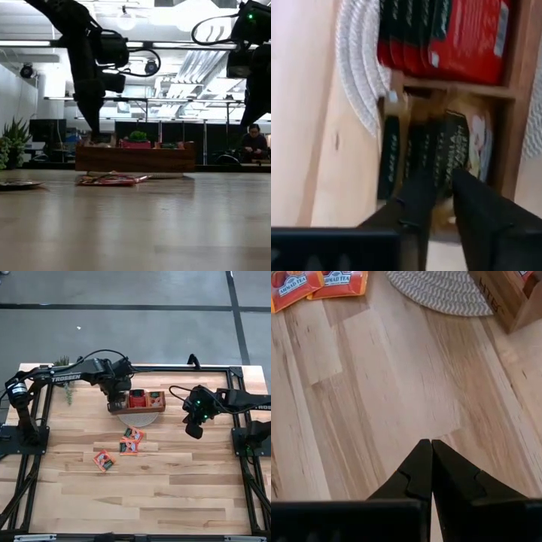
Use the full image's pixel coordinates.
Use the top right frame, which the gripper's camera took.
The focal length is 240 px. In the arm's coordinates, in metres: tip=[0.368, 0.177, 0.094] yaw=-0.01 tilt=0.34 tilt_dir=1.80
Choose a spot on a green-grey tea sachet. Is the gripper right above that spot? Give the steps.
Green-grey tea sachet: at (454, 143)
Going straight down, the gripper lands at: (446, 180)
Gap right in the image ≈ 0.004 m
Gap up in the image ≈ 0.016 m
Image right, in the arm's axes = (cos(yaw), sin(yaw)) = (cos(-0.01), sin(-0.01)) = (1.000, -0.010)
Image up, in the arm's axes = (-sin(yaw), cos(yaw)) = (0.010, 1.000)
Move = gap right · image right + gap up · image up = 0.004 · (1.000, -0.010) + 0.016 · (0.010, 1.000) = (0.004, 0.016) m
Goal = tip + move = (0.368, 0.177) + (0.004, 0.016) = (0.372, 0.193) m
Distance to move = √(0.004² + 0.016²) = 0.016 m
Lined up (within 0.02 m)? 0.016 < 0.02, so yes
